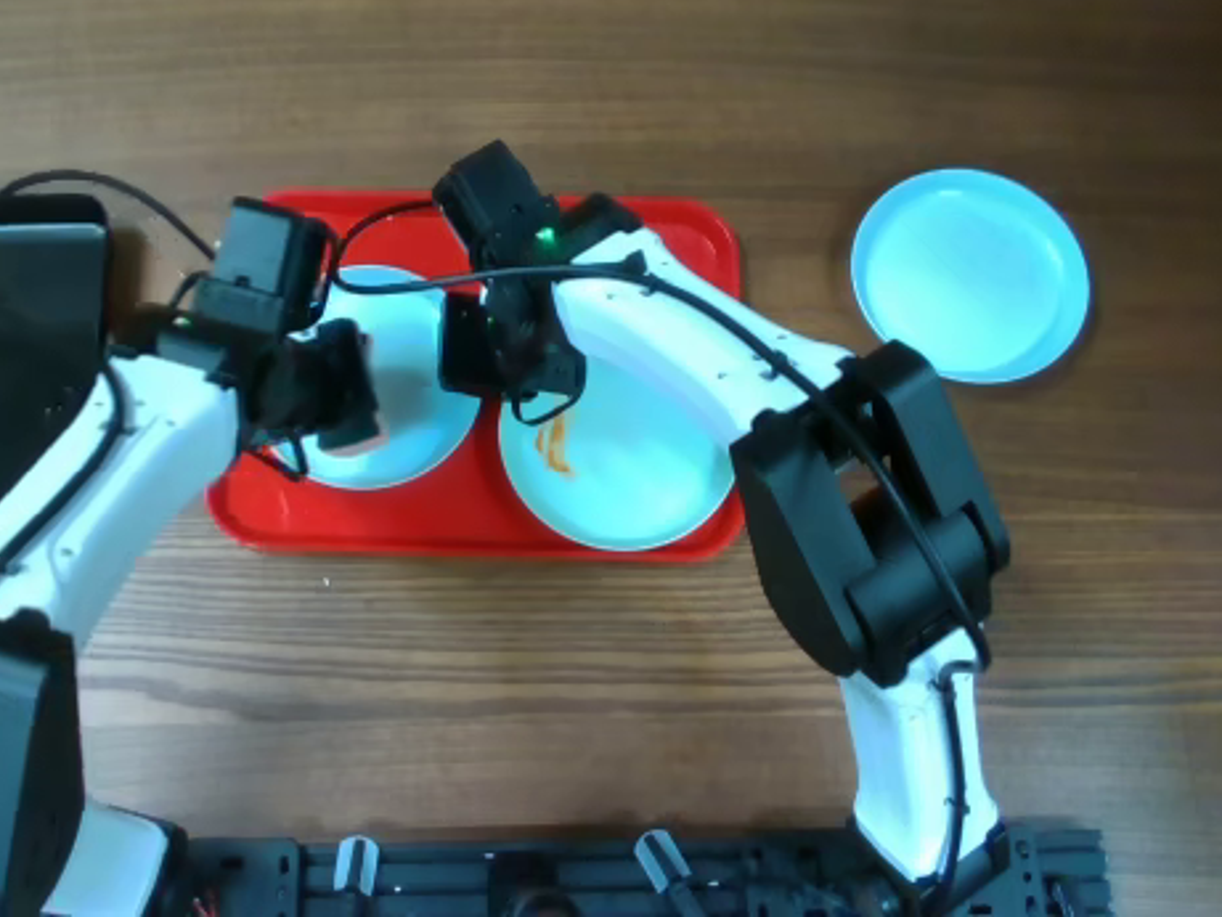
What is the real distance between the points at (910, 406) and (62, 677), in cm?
35.3
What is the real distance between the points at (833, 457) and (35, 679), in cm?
34.6
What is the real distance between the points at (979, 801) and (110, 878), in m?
0.46
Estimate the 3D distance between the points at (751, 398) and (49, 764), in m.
0.32
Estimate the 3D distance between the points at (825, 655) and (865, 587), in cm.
4.5
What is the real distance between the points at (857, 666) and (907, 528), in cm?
6.4
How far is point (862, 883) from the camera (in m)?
0.70
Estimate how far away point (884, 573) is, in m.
0.52
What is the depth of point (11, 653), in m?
0.42
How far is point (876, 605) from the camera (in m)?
0.52
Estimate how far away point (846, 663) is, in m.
0.53
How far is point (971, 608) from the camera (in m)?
0.54
